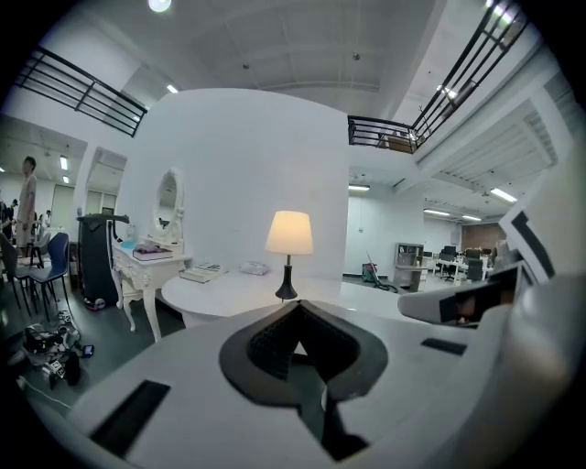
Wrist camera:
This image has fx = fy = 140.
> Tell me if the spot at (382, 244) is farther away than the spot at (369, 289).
Yes
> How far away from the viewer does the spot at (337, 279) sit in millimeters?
874 mm
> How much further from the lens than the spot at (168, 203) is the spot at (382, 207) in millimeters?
2087 mm
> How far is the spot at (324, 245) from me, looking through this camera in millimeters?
894 mm
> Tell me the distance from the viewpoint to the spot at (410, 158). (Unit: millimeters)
2056 mm
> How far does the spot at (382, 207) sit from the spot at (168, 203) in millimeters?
4256 mm
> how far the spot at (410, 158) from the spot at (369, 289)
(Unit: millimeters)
2898 mm
